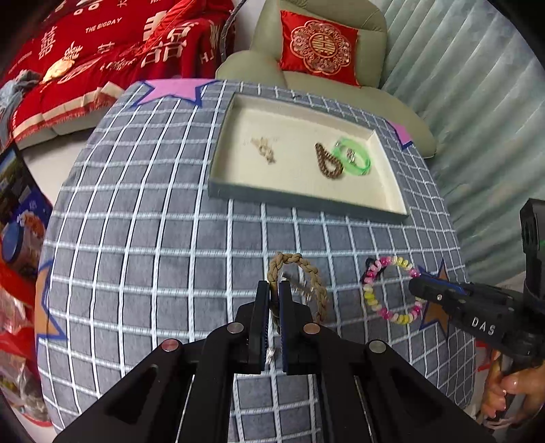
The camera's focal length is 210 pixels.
Question: Estimate the distance from the camera to the spot at pixel <310, 270>.
Answer: Around 13.4 cm.

Question: Estimate the distance from the camera to the spot at pixel <190, 306>.
Answer: Around 18.7 cm.

Question: Estimate the distance from the camera to the spot at pixel <295, 409>.
Answer: Around 16.3 cm.

Question: Estimate the distance from the camera to the spot at pixel <192, 322>.
Answer: Around 18.1 cm.

Question: Estimate the distance from the camera to the spot at pixel <214, 270>.
Answer: Around 20.9 cm.

Question: Estimate the distance from the camera to the spot at pixel <377, 211>.
Answer: Around 26.2 cm.

